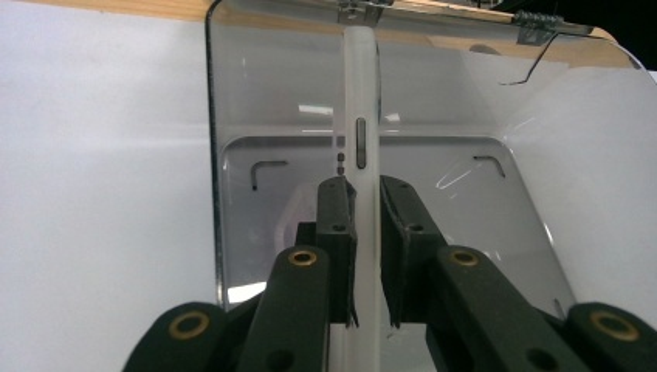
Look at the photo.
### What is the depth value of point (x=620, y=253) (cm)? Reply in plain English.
From the viewpoint of this photo, point (x=620, y=253) is 25.6 centimeters away.

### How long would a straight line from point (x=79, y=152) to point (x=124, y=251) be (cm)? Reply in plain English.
The distance separating point (x=79, y=152) and point (x=124, y=251) is roughly 6.2 centimeters.

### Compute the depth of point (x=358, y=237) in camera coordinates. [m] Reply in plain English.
The z-distance from the camera to point (x=358, y=237) is 0.095 meters.

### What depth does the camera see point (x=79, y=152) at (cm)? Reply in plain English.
In this image, the depth of point (x=79, y=152) is roughly 17.8 centimeters.

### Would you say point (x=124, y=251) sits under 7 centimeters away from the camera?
no

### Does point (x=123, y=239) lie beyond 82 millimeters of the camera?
yes

